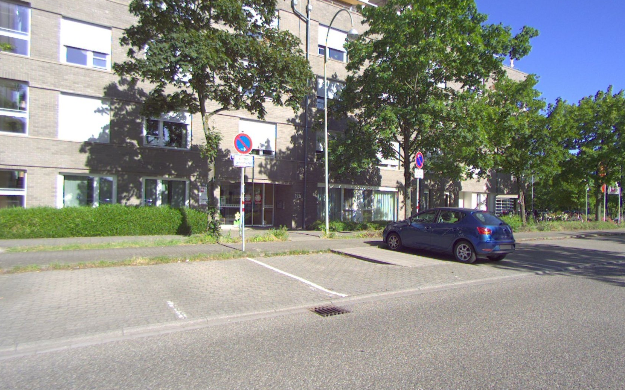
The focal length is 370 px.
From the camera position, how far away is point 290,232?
14385mm

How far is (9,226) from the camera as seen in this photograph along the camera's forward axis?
36.0 feet

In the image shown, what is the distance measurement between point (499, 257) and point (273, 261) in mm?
6539

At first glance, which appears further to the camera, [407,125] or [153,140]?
[153,140]

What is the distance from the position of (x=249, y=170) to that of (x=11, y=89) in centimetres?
1103

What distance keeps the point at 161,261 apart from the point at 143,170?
871cm

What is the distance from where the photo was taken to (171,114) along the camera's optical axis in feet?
54.4

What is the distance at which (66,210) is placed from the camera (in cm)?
1180

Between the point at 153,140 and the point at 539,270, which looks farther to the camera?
the point at 153,140

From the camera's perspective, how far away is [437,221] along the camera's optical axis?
10.7 m

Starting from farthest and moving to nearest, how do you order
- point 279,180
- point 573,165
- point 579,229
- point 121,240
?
1. point 573,165
2. point 579,229
3. point 279,180
4. point 121,240

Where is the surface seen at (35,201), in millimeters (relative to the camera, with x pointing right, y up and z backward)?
(-8901, -194, -11627)

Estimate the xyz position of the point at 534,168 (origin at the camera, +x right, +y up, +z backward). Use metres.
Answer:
(12.63, 1.47, -21.63)

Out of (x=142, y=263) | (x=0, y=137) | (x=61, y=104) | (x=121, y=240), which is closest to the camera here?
(x=142, y=263)

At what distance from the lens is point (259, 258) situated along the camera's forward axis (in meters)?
9.05

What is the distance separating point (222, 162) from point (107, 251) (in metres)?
9.31

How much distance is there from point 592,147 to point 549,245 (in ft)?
58.7

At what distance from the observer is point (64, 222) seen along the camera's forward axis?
38.4 ft

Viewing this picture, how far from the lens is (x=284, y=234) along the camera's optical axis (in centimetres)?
1297

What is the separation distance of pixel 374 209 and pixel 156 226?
46.7 ft

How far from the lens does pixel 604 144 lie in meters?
28.6

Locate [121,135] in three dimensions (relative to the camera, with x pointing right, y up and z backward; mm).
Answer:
(-8030, 2391, -15344)

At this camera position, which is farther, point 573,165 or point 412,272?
point 573,165
